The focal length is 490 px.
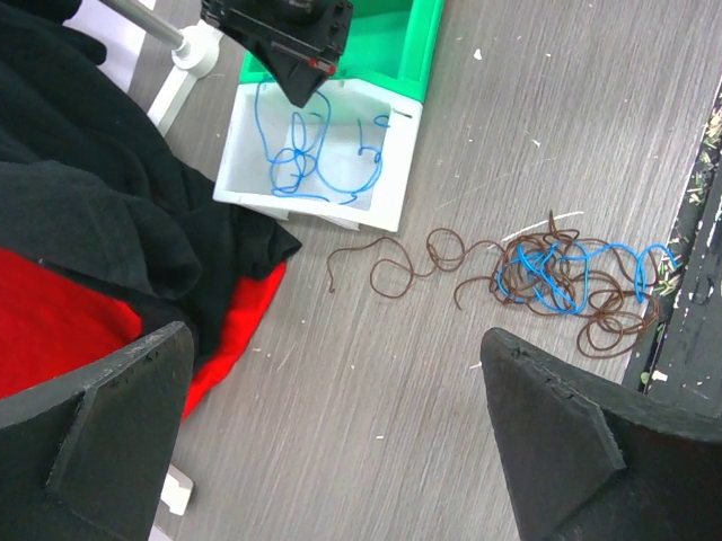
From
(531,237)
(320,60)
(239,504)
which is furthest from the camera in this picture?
(239,504)

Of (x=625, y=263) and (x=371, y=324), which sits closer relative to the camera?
(x=625, y=263)

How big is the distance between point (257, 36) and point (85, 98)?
315mm

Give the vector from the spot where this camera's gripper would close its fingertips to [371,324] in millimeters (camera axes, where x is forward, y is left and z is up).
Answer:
(319, -18, -33)

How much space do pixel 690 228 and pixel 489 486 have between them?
9.89 inches

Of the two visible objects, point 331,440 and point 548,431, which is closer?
point 548,431

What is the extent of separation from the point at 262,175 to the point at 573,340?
0.342 m

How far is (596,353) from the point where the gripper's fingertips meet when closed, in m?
0.300

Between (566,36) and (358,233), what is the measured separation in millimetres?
251

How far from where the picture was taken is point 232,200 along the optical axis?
46.7 centimetres

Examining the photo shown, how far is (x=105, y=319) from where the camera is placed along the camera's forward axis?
0.521 meters

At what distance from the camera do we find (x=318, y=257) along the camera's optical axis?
19.87 inches

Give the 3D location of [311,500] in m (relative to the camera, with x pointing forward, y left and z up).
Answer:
(0.470, 0.048, -0.225)

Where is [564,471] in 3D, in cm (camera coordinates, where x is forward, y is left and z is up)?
(9.4, -3.9, -3.8)

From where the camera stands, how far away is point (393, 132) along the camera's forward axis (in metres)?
0.437

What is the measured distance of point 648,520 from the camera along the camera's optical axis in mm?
69

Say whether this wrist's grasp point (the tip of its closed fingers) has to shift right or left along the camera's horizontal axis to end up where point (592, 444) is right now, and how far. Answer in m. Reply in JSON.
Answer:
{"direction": "right", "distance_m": 0.047}

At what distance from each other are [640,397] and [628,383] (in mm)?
319

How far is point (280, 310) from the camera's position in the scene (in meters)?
0.517

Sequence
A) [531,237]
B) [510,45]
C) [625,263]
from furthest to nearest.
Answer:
[510,45], [531,237], [625,263]

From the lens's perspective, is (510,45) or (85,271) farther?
(510,45)

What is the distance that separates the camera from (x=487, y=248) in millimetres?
427

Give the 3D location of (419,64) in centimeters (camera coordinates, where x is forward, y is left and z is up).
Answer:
(44.0, -5.2, 18.5)

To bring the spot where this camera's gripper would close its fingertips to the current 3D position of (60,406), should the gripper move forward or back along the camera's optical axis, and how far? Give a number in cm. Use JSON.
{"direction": "back", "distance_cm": 6.9}

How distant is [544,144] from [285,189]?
26.3 centimetres

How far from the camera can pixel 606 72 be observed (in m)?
0.403

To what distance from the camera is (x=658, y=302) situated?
365 mm
